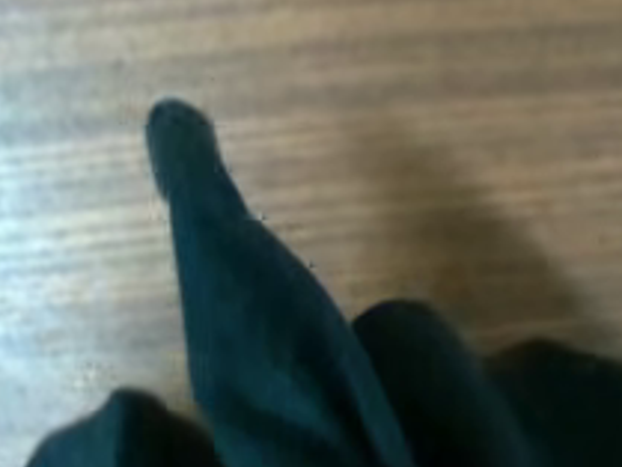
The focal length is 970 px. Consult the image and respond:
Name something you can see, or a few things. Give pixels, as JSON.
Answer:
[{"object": "bunched fabric", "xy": [316, 438]}]

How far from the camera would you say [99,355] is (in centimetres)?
19.3

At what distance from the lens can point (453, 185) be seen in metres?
0.189

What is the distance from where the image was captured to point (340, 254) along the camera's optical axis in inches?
7.48

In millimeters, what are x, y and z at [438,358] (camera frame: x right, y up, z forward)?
(24, -24, 181)

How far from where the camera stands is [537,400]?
186mm

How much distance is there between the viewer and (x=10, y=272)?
194 mm

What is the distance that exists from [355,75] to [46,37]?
0.060 m

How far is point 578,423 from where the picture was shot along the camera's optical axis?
0.609 feet

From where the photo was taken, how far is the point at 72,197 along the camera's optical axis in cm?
19.3

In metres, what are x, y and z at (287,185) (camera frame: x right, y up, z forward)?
(-0.004, 0.009, 0.190)

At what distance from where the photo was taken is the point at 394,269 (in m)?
0.189

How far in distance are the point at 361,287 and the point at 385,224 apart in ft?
0.043

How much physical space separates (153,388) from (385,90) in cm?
7.4

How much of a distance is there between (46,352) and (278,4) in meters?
0.081
